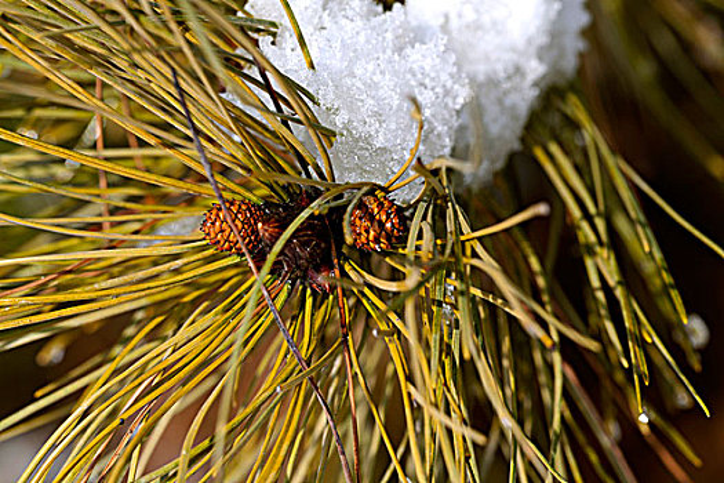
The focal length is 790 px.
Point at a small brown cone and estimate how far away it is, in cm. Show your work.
Location: (242, 221)
Opposite edges: (202, 228), (258, 225)
Apparent size = sqrt((258 - 202)**2 + (228 - 225)**2) = 56 px
Physical size ~ 1.4 cm
Depth = focal length * physical size / apparent size = 790 * 1.4 / 56 = 19.8 cm
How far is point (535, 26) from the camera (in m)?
0.226
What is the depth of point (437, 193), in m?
0.209
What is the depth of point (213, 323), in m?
0.206
